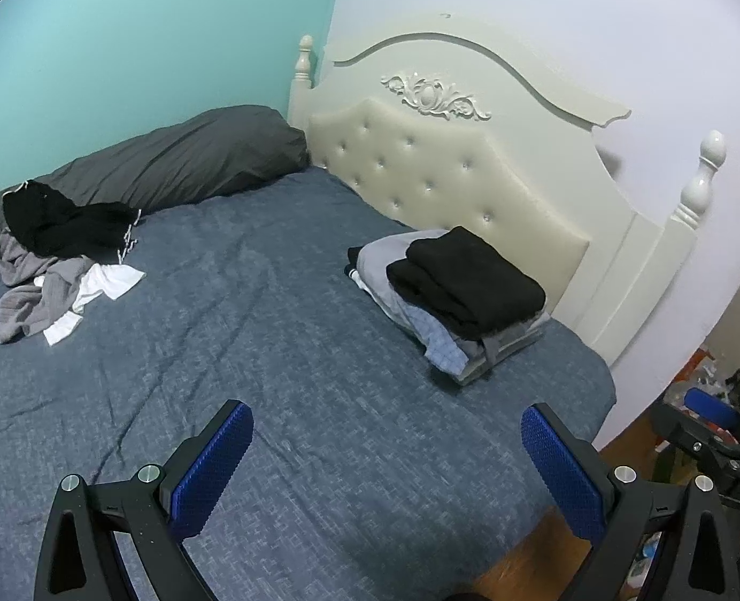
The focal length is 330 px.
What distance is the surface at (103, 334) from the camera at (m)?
The surface at (103, 334) appears at a camera distance of 0.507m.

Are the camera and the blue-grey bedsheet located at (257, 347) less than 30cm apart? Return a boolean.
False

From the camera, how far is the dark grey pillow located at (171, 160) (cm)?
From the viewpoint of this photo, the dark grey pillow located at (171, 160) is 84.4cm away.

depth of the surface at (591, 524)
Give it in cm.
The camera sees the surface at (591, 524) at a depth of 5.7cm.

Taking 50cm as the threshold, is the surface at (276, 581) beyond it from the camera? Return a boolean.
False

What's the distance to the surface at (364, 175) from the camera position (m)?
The surface at (364, 175) sits 1.043m from the camera.

